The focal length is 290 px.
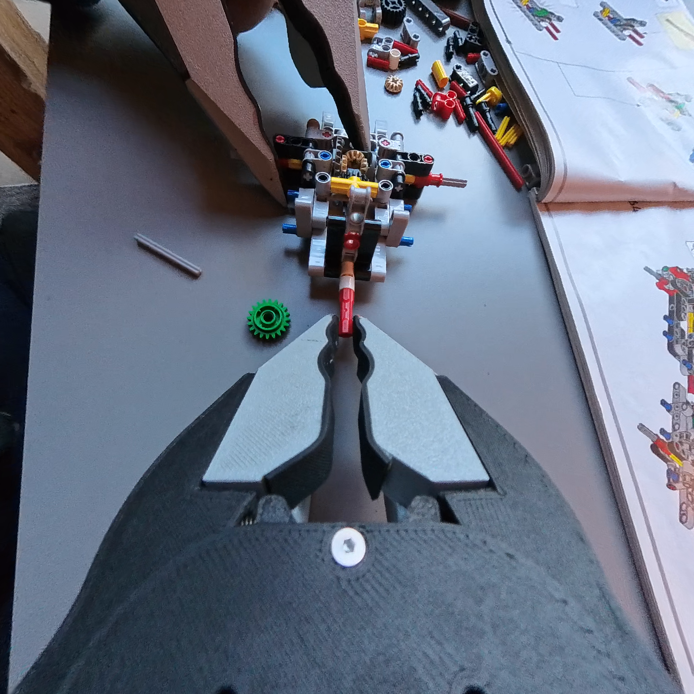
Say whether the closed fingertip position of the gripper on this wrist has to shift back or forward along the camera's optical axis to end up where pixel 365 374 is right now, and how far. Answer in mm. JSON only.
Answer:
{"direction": "back", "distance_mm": 41}

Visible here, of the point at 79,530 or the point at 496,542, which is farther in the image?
the point at 79,530

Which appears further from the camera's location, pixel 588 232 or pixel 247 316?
pixel 588 232

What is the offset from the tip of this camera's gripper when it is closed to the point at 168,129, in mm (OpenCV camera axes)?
(-109, -120, 26)

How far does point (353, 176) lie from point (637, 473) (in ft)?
0.697

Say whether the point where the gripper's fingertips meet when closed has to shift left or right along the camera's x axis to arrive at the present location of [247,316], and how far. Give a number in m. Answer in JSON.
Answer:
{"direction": "left", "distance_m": 0.052}

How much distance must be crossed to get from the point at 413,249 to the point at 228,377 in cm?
12.7

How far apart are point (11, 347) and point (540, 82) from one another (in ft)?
1.326

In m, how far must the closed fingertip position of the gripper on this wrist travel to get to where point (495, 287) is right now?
0.094

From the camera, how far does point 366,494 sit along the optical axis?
0.456ft

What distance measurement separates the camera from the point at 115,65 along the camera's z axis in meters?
0.187

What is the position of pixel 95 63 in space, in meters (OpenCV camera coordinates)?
(-0.160, -0.180, 0.185)

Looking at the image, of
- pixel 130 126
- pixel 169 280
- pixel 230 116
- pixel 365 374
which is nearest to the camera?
pixel 365 374

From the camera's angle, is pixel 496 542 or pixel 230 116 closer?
pixel 496 542

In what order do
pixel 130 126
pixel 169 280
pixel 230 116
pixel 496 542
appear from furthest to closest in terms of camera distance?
pixel 130 126
pixel 169 280
pixel 230 116
pixel 496 542

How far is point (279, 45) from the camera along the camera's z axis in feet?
0.672

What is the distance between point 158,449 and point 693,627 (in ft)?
0.854

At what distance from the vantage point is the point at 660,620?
13.3 centimetres

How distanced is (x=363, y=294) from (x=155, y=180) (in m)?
0.138

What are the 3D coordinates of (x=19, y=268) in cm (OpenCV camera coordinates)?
(-29.6, -7.1, 26.3)

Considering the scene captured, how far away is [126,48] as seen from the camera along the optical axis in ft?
0.626

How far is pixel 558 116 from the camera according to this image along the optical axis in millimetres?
186

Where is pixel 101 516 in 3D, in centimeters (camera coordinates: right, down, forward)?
(-10.7, 7.4, 12.7)

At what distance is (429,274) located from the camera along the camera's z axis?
172 mm

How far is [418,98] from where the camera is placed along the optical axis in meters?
0.198

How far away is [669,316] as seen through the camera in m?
0.174

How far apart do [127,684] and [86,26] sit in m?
0.330
